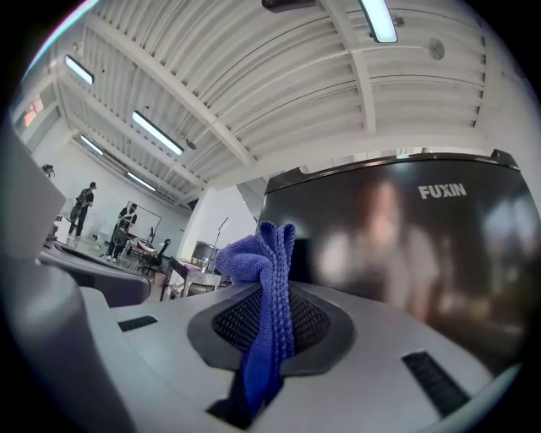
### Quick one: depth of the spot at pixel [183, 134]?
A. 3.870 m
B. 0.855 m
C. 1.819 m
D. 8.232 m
C. 1.819 m

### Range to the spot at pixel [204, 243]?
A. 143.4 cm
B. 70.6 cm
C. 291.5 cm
C. 291.5 cm

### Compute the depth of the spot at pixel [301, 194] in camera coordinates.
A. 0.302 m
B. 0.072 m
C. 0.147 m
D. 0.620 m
C. 0.147 m

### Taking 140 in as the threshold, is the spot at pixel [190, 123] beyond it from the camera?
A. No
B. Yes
A. No

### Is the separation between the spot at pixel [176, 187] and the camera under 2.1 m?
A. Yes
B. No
B. No

